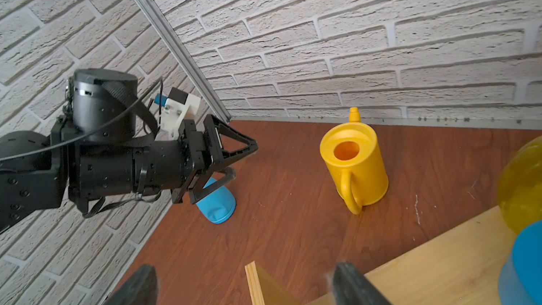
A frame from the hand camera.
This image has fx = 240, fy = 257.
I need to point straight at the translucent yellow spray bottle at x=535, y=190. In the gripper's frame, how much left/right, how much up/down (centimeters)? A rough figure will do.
Right 28 cm, down 6 cm
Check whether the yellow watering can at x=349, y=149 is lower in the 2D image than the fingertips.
No
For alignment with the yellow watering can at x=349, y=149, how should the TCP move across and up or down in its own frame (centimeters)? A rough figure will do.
Right 18 cm, down 12 cm
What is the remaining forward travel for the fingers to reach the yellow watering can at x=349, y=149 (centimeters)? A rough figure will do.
About 32 cm
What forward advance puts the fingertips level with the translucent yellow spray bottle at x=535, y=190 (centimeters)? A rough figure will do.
About 13 cm
